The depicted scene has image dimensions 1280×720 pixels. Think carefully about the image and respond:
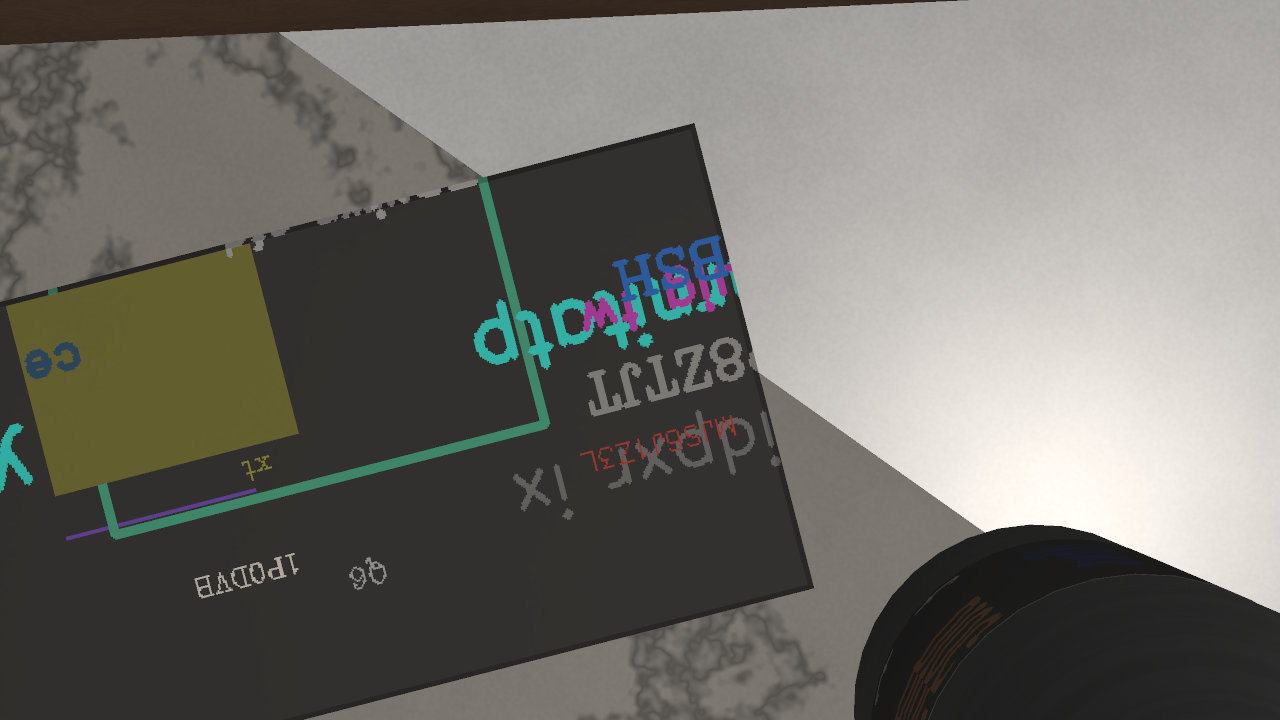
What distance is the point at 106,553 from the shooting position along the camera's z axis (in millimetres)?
467

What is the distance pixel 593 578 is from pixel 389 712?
3.50 inches

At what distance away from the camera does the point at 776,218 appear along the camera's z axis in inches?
21.30

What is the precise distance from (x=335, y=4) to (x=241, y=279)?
0.056 m

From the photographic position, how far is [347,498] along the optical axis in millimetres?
467

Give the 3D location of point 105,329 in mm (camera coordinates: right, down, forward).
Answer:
(-76, -4, 467)

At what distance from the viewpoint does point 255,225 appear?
54.4cm

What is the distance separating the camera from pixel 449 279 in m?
0.467

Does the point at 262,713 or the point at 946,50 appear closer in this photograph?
the point at 262,713

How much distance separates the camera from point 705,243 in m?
0.467

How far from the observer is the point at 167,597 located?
46.7cm

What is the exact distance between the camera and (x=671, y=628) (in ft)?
1.786

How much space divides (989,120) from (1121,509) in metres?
0.067

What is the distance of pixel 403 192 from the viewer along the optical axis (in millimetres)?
544

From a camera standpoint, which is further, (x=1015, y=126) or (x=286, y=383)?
(x=1015, y=126)

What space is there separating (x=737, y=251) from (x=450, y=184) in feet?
0.159

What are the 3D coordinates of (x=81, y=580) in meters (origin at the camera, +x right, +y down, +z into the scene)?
(-0.079, 0.031, 0.467)

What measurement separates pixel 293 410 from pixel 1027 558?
108 mm

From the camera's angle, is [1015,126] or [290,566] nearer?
[290,566]

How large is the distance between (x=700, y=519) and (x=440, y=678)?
4.3 cm

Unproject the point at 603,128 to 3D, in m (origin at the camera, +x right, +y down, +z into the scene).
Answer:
(-0.006, -0.038, 0.541)
